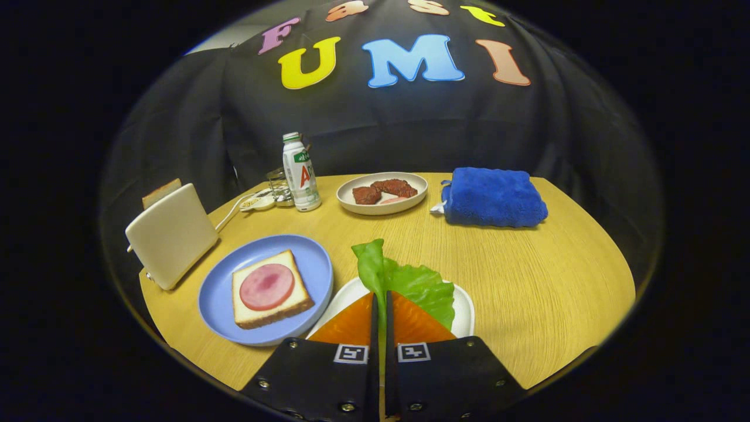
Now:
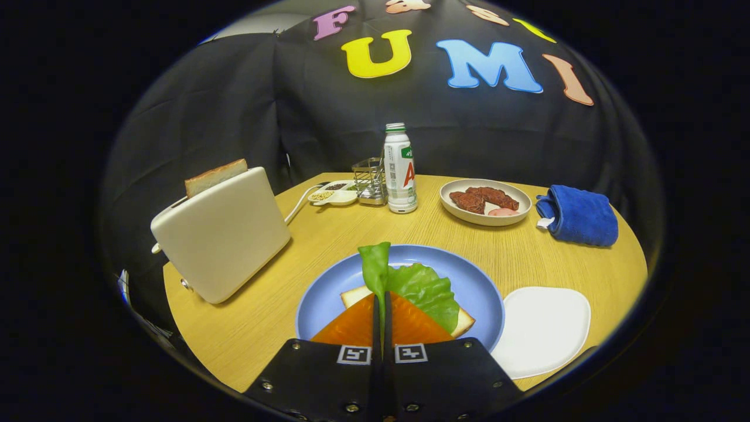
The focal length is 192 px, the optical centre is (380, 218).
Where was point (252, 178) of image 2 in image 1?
[182, 193]
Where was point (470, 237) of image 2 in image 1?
[354, 226]
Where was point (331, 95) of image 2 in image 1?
[267, 108]
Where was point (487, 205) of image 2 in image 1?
[384, 196]
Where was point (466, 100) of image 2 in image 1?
[384, 98]
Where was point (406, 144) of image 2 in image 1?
[299, 150]
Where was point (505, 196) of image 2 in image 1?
[406, 185]
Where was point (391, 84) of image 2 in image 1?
[317, 92]
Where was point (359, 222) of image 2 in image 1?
[270, 222]
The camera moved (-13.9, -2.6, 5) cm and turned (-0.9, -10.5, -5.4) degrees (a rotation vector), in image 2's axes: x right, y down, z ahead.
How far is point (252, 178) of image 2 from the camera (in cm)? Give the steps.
In image 1: (182, 193)
Lens distortion: too large to triangulate
Estimated depth ≈ 23.7 cm
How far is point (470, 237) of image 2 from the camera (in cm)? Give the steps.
In image 1: (354, 226)
Lens distortion: too large to triangulate
Estimated depth ≈ 30.2 cm
